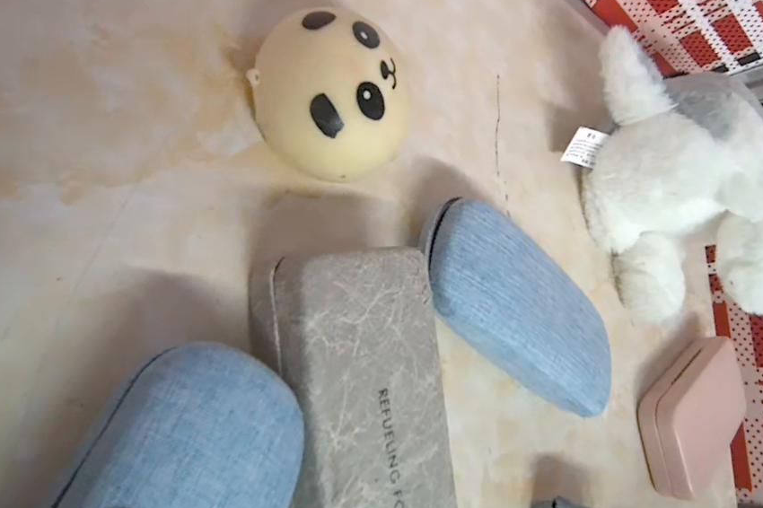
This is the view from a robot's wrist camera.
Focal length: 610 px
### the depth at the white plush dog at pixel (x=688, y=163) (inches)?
around 15.1 in

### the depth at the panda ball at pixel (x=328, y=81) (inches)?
around 9.0 in

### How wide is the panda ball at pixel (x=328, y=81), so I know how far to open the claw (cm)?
around 6.1 cm

